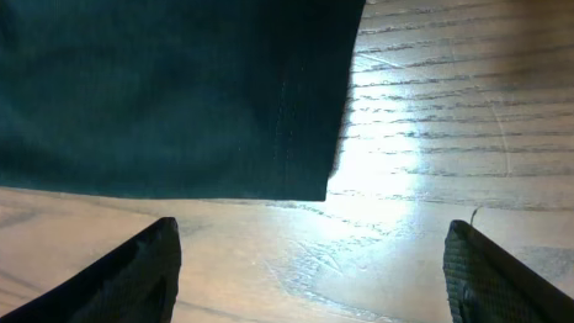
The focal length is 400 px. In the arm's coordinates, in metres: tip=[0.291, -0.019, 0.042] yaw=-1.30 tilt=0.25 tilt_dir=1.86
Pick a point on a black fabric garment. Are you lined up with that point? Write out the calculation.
Black fabric garment: at (142, 8)
Where the gripper would land: (353, 136)
Offset right in the picture ≈ -0.078 m
Offset up in the picture ≈ 0.043 m
Picture right, in the arm's axes = (cos(yaw), sin(yaw)) = (cos(-1.30), sin(-1.30)) = (0.267, -0.964)
Picture up, in the arm's axes = (-sin(yaw), cos(yaw)) = (0.964, 0.267)
Move = offset right × picture right + offset up × picture up = -0.078 × (0.267, -0.964) + 0.043 × (0.964, 0.267) = (0.021, 0.087) m
Goal = tip + move = (0.291, -0.019) + (0.021, 0.087) = (0.312, 0.068) m
Length of the move = √(0.021² + 0.087²) = 0.089 m
Lined up (within 0.02 m)? 0.089 ≥ 0.02, so no
